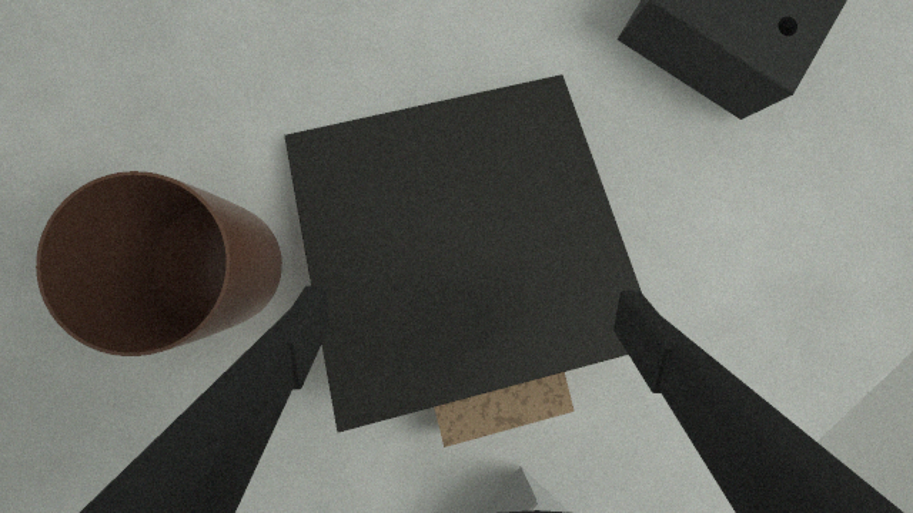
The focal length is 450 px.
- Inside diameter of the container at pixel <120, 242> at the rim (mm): 59
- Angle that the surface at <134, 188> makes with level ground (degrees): 89
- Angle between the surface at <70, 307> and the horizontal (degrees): 90
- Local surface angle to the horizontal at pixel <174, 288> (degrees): 0
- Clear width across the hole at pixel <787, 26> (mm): 9
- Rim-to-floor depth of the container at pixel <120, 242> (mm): 58
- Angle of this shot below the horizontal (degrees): 86
